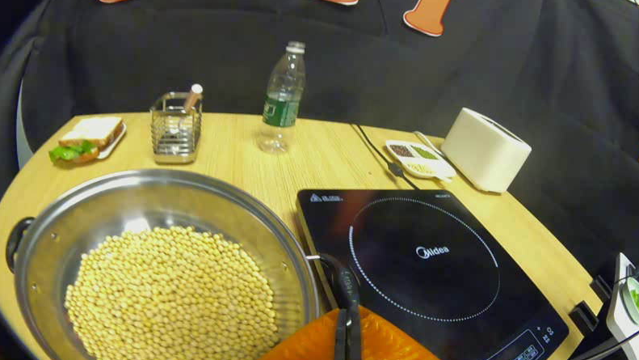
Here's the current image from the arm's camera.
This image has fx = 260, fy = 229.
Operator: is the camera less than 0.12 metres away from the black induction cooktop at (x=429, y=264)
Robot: no
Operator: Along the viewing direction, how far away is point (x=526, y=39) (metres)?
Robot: Estimated at 0.655 metres.
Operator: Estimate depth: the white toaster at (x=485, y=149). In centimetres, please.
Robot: Around 51.5 centimetres.
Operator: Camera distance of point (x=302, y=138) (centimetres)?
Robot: That's 56.9 centimetres.
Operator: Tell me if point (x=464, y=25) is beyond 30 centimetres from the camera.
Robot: yes
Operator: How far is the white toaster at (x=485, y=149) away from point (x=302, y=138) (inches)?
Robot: About 16.9 inches apart.
